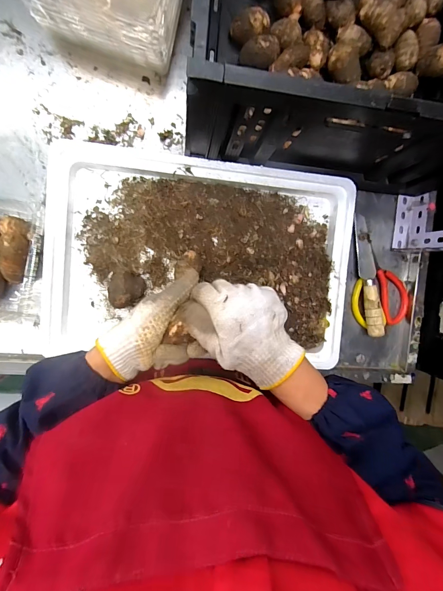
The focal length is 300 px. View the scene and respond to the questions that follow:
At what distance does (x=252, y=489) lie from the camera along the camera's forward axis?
19.5 centimetres

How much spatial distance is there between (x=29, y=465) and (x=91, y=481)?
4.5 cm

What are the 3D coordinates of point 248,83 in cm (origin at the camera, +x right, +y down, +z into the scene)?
(2.3, -18.3, 26.1)

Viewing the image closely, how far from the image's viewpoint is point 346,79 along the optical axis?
0.460 m

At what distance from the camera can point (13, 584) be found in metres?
0.146

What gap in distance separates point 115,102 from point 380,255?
49.4 cm

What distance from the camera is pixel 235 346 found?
291 mm

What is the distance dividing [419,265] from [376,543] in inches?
17.84

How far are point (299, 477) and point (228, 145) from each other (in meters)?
0.373

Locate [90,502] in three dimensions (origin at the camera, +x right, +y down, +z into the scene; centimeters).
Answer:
(-7.9, 12.4, 18.1)

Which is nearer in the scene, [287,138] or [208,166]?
[287,138]

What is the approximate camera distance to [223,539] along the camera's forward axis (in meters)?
0.170

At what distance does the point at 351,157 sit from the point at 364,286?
0.206m

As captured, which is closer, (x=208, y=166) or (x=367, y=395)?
(x=367, y=395)

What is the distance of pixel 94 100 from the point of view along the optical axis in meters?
0.450

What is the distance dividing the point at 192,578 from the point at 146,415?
110 mm

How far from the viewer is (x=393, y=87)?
0.473 meters

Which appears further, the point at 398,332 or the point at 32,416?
the point at 398,332

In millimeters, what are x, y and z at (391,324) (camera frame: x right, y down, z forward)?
(300, 51, 531)

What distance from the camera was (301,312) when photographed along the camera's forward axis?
1.541 ft

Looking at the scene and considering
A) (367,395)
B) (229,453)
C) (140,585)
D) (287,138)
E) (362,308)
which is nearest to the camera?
(140,585)

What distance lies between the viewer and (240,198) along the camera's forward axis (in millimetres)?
463

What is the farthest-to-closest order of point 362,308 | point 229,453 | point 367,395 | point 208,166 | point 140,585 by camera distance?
point 362,308 > point 208,166 > point 367,395 > point 229,453 > point 140,585
